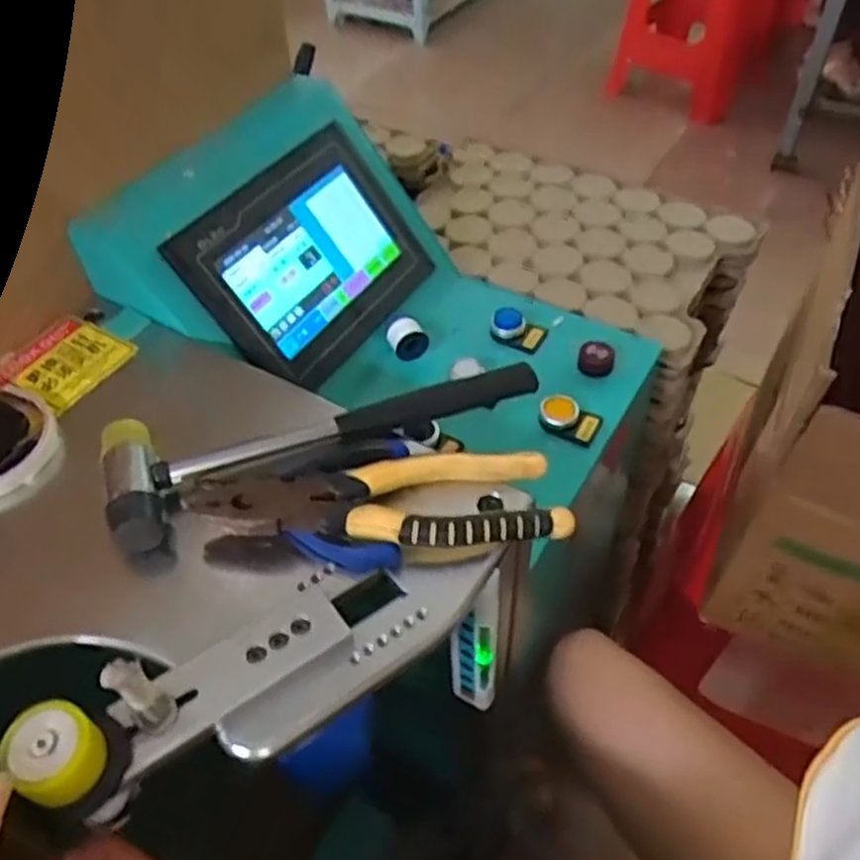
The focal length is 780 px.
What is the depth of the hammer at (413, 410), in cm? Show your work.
Edges: (100, 452), (537, 391)
Real size across the view ≈ 26.1 cm
Size in the image = √((537 - 100)² + (452 - 391)²) = 441 px
Distance = focal length · real size / size in the image = 780 · 26.1 / 441 = 46.2 cm
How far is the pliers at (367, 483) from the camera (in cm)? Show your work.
Edges: (186, 508), (567, 508)
Real size across the view ≈ 20.8 cm
Size in the image = 567 - 186 = 381 px
Distance = focal length · real size / size in the image = 780 · 20.8 / 381 = 42.6 cm
